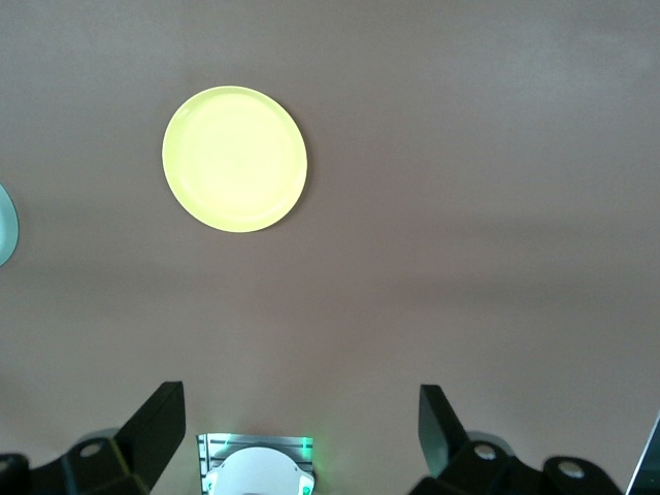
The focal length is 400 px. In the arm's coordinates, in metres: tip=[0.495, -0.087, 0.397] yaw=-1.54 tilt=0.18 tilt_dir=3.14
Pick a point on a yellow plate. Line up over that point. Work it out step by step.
Yellow plate: pixel (234, 157)
Where the gripper would land: (323, 206)
Gap right in the image ≈ -0.115 m
Gap up in the image ≈ 0.069 m
Image right, in the arm's axes = (cos(yaw), sin(yaw)) = (cos(-1.54), sin(-1.54)) = (0.031, -1.000)
Image up, in the arm's axes = (-sin(yaw), cos(yaw)) = (1.000, 0.031)
Move = gap right * image right + gap up * image up = -0.115 * (0.031, -1.000) + 0.069 * (1.000, 0.031) = (0.065, 0.117) m
Target = tip + move = (0.495, -0.087) + (0.065, 0.117) = (0.560, 0.030) m
Distance to move = sqrt(0.065^2 + 0.117^2) = 0.134 m
Lined up before moving (within 0.02 m)? 0.134 >= 0.02, so no
